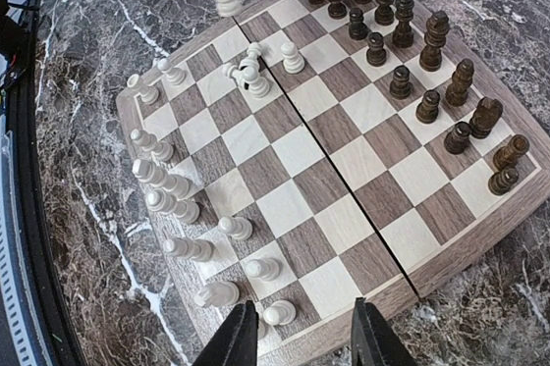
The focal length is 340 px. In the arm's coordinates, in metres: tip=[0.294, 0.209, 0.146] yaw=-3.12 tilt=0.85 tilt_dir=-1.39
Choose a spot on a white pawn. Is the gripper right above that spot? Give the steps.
White pawn: at (237, 228)
Where the gripper would land: (337, 298)
Error right in the image ≈ -0.062 m
Error up in the image ≈ 0.045 m
Image right, in the arm's axes = (cos(yaw), sin(yaw)) = (cos(-3.12), sin(-3.12)) = (-1.000, -0.022)
Image up, in the arm's axes = (-sin(yaw), cos(yaw)) = (0.022, -1.000)
Move = error right × image right + error up × image up = -0.062 × (-1.000, -0.022) + 0.045 × (0.022, -1.000) = (0.063, -0.044) m
Goal = tip + move = (0.294, 0.209) + (0.063, -0.044) = (0.357, 0.165) m
Distance to move = √(0.063² + (-0.044)²) = 0.077 m
Lined up (within 0.02 m)? 0.077 ≥ 0.02, so no
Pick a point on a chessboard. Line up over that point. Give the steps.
Chessboard: at (353, 191)
Where the gripper would land: (337, 298)
Error right in the image ≈ 0.012 m
Error up in the image ≈ 0.069 m
Image right, in the arm's axes = (cos(yaw), sin(yaw)) = (cos(-3.12), sin(-3.12)) = (-1.000, -0.022)
Image up, in the arm's axes = (-sin(yaw), cos(yaw)) = (0.022, -1.000)
Move = error right × image right + error up × image up = 0.012 × (-1.000, -0.022) + 0.069 × (0.022, -1.000) = (-0.010, -0.069) m
Goal = tip + move = (0.294, 0.209) + (-0.010, -0.069) = (0.284, 0.140) m
Distance to move = √((-0.010)² + (-0.069)²) = 0.070 m
Lined up before the move (within 0.02 m)? 0.070 ≥ 0.02, so no
